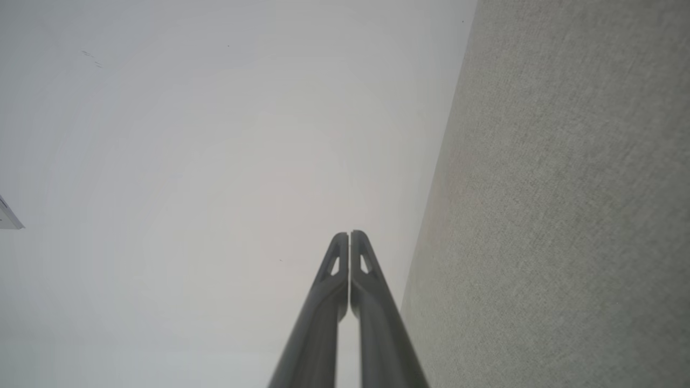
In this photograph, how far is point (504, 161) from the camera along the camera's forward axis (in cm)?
21.9

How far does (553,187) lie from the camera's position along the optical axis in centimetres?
16.6

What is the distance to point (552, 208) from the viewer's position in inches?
6.53

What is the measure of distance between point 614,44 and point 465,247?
20.4cm

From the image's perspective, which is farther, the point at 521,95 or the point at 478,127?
the point at 478,127

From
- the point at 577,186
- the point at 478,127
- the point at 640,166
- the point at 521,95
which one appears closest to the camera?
the point at 640,166

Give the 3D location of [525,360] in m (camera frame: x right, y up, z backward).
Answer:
(0.132, -0.122, -0.186)

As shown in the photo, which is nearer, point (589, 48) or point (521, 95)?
point (589, 48)

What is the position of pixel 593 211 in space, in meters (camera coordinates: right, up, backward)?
(0.135, -0.010, -0.138)

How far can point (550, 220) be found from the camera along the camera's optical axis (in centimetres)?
16.7

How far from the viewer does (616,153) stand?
126 millimetres

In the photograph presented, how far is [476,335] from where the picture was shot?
0.253 metres

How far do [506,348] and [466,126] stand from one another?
0.732 ft

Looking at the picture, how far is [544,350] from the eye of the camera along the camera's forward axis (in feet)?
0.555

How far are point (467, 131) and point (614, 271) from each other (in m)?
0.204

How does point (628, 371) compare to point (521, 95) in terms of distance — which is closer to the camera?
point (628, 371)

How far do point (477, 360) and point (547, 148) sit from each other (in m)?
0.208

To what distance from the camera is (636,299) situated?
0.116 metres

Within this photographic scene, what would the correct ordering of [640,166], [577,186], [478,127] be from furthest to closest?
[478,127]
[577,186]
[640,166]

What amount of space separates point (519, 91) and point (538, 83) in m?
0.022

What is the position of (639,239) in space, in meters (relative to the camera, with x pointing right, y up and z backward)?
(0.137, -0.022, -0.115)

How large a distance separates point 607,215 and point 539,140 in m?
0.068

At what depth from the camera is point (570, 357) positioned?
14.9 cm
